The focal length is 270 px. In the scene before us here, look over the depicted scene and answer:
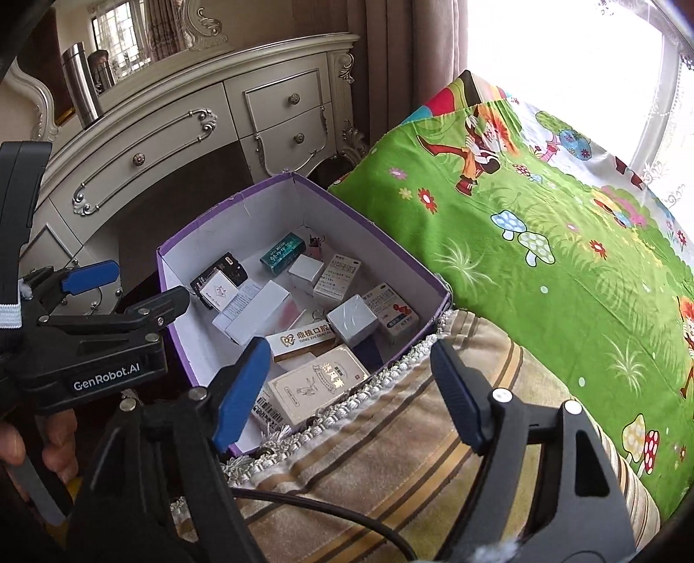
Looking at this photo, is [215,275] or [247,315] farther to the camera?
[215,275]

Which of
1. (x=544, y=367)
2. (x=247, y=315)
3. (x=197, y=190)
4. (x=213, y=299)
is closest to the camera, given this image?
(x=544, y=367)

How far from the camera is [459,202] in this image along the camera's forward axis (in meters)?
0.325

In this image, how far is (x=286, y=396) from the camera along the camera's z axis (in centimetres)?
22.5

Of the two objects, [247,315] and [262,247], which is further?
[262,247]

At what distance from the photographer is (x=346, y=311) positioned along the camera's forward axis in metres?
0.294

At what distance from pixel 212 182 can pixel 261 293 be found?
1.564ft

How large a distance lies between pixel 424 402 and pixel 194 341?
0.910 ft

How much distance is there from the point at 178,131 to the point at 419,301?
1.807ft

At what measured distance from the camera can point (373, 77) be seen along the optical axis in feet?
1.885

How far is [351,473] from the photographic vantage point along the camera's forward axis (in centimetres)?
9.9

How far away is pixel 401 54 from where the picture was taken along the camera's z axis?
0.497m

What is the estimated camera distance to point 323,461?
0.108 meters

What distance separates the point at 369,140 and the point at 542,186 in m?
0.531

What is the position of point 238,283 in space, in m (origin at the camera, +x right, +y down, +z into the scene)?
(-0.171, 0.021, 0.380)

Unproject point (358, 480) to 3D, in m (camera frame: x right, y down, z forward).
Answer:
(0.003, 0.099, 0.095)

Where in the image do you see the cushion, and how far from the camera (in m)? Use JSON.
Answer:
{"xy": [412, 433], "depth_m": 0.113}

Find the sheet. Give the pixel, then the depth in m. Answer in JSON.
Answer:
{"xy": [542, 243], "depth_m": 0.280}

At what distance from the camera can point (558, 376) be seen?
18.1 centimetres
